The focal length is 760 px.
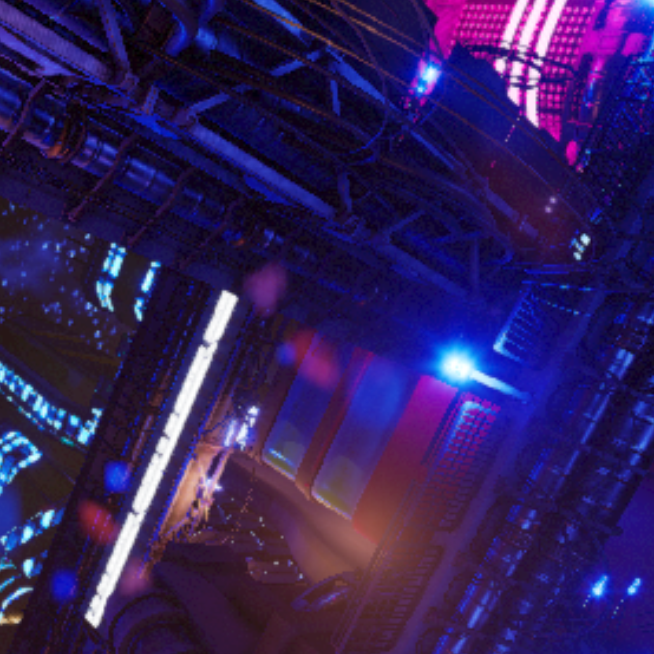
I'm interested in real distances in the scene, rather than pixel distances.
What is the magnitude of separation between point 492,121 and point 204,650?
64.8 feet

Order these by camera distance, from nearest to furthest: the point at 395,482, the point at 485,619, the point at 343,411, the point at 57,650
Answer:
the point at 485,619 → the point at 395,482 → the point at 343,411 → the point at 57,650

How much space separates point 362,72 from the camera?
806 inches

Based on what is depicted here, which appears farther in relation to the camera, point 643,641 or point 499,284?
point 643,641

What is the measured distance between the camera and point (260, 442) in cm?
4854

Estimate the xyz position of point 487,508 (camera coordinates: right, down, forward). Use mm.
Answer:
(3612, 4310, 17965)

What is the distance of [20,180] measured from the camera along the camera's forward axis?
13985 millimetres

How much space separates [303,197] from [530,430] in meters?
8.14

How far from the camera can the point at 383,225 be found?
15.9m

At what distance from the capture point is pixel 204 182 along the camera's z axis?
53.4 ft

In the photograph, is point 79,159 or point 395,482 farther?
point 395,482

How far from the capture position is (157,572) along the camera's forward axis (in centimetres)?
3043

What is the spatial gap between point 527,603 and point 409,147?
41.1 feet

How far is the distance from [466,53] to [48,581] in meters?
46.2

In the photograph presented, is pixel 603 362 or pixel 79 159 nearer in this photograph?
pixel 79 159

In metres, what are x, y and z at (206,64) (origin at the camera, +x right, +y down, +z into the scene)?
(-1.69, -3.41, 10.67)

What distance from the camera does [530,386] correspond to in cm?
1792

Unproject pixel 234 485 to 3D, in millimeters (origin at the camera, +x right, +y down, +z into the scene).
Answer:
(-7896, 13541, 62543)

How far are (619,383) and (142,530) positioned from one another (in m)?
39.7

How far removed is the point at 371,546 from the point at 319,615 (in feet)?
109

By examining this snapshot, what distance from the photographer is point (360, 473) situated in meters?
43.8

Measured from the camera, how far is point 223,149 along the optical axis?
458 inches

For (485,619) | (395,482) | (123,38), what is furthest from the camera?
(395,482)
